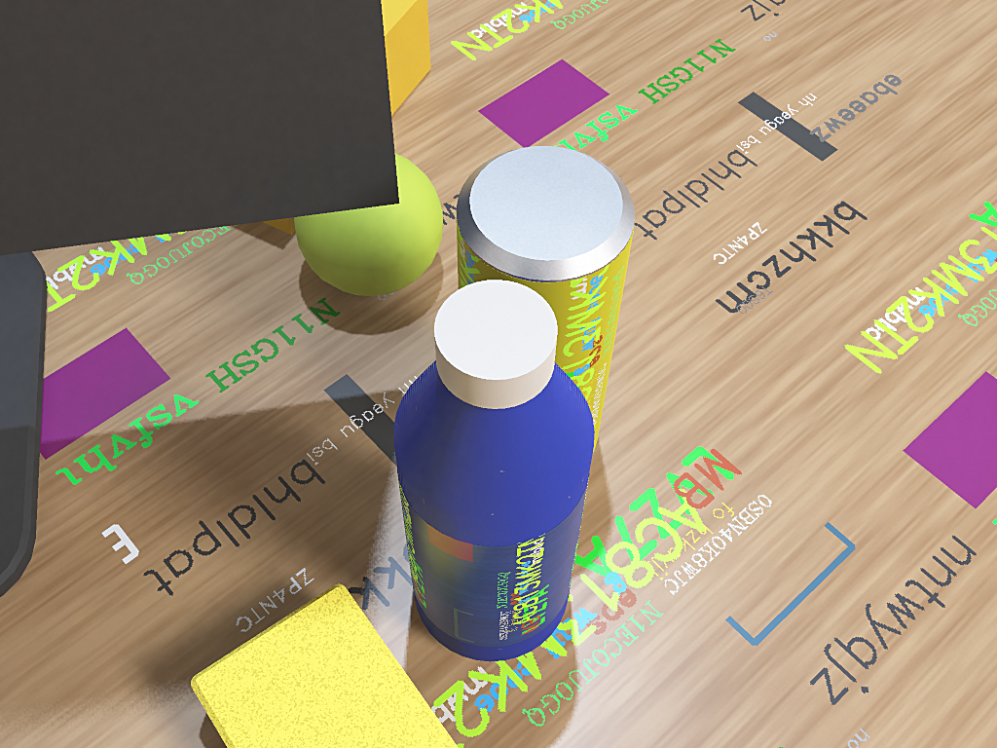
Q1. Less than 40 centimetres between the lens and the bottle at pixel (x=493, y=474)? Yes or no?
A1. yes

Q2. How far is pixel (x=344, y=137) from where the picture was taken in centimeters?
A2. ~34.8 centimetres

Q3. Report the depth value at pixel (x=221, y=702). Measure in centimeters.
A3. ~34.8 centimetres

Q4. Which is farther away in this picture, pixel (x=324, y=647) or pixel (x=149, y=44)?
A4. pixel (x=324, y=647)

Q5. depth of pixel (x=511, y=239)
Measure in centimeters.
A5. ~31.8 centimetres

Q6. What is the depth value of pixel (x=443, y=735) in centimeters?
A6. ~34.4 centimetres

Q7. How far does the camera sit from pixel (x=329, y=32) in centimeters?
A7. ~31.4 centimetres

